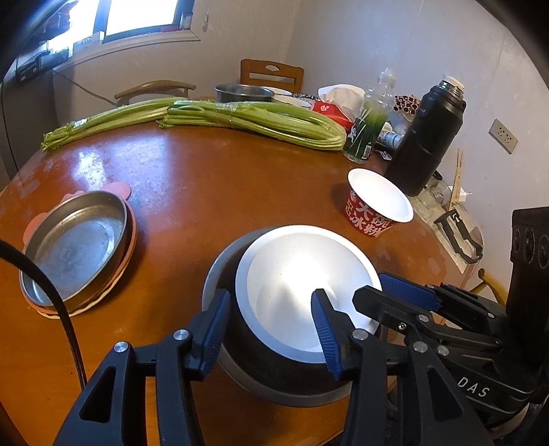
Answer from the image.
Quick sanity check: the round steel bowl at (220, 271) more than 30 centimetres out from the camera? no
What's the additional depth of the brown bench at (192, 192) compared with point (172, 245)? Give it in centimeters. Roughly is fine. Write numbers in words. six centimetres
Say the depth of point (203, 351). Give it in centimeters. Roughly is fine. Write numbers in words. seven centimetres
Point (194, 251) and point (285, 196): which is further from the camera? point (285, 196)
Which is nearer in depth, point (295, 223) or point (436, 339)? point (436, 339)
